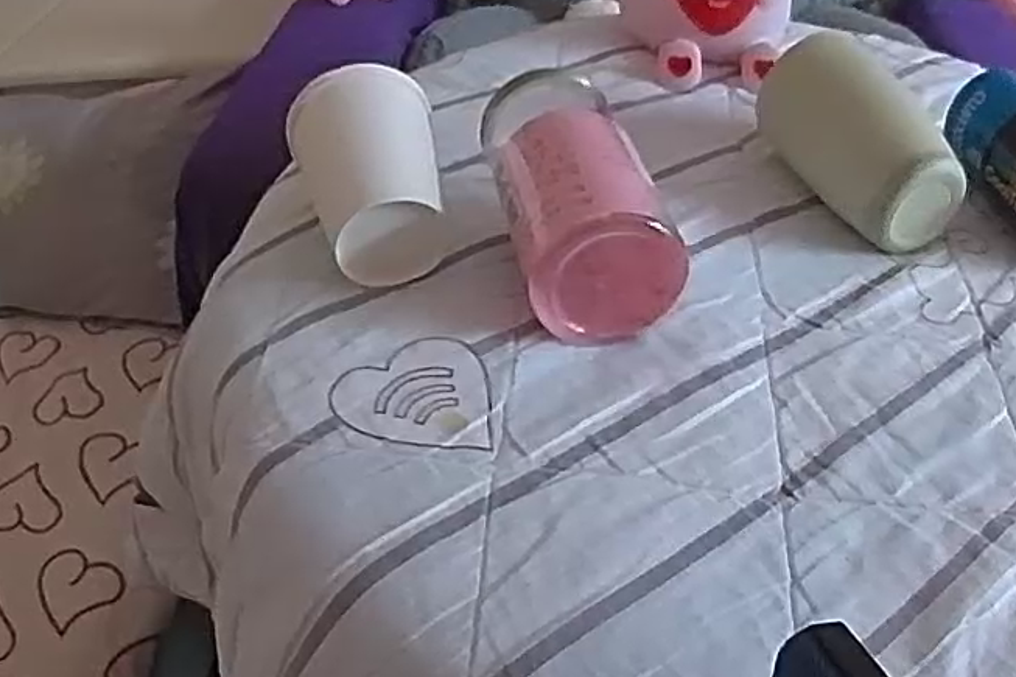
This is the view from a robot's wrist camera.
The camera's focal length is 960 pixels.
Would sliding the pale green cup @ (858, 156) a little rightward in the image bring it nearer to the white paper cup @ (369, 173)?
no
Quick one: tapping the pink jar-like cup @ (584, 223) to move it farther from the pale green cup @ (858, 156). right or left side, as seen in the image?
right
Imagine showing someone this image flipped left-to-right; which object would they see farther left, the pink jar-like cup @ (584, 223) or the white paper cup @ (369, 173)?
the pink jar-like cup
